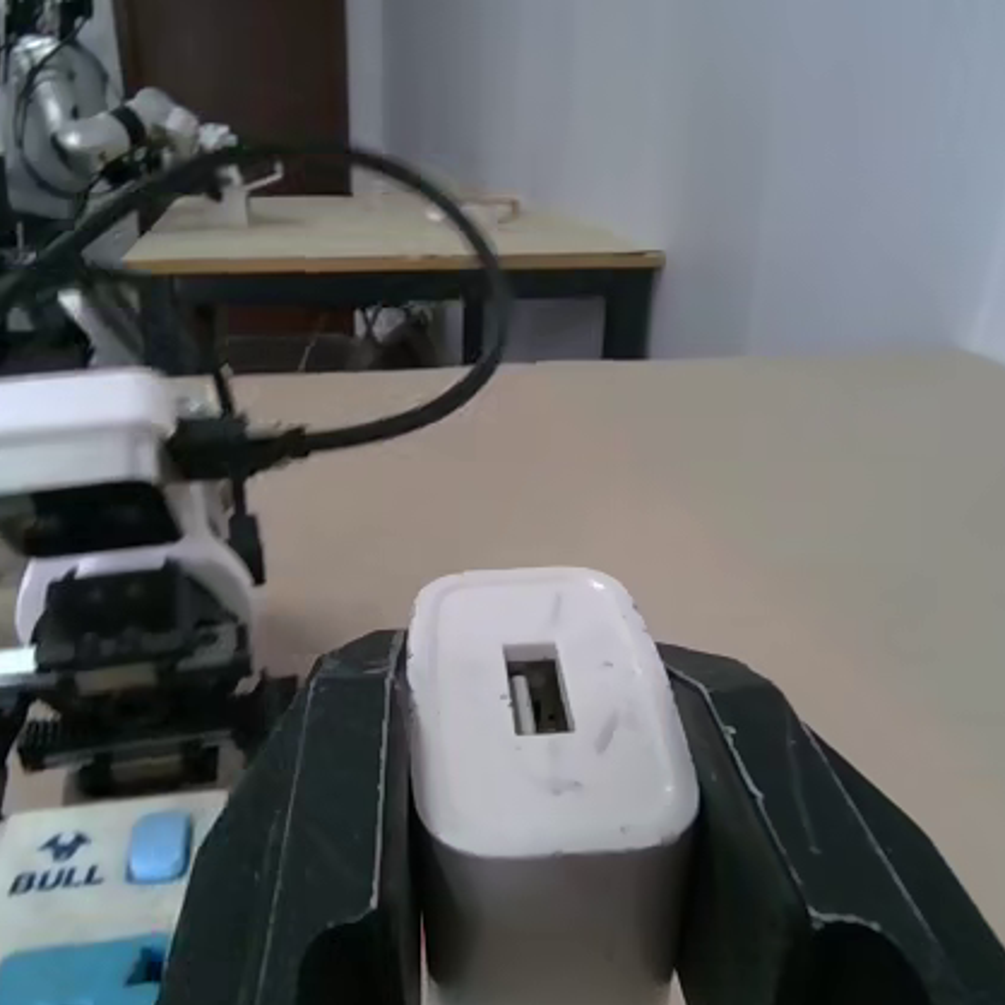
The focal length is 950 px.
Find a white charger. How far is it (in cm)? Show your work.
Pixel: (551, 768)
Edge pixels: (432, 852), (689, 833)
Size in the image = √((689 − 432)² + (852 − 833)²) = 258 px
Actual size ≈ 1.9 cm
Distance = focal length × actual size / size in the image = 950 × 1.9 / 258 = 7.0 cm
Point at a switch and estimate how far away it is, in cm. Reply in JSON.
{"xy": [162, 835], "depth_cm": 20.5}
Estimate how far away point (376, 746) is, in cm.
7.0
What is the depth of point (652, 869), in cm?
6.9
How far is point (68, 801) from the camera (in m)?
0.245
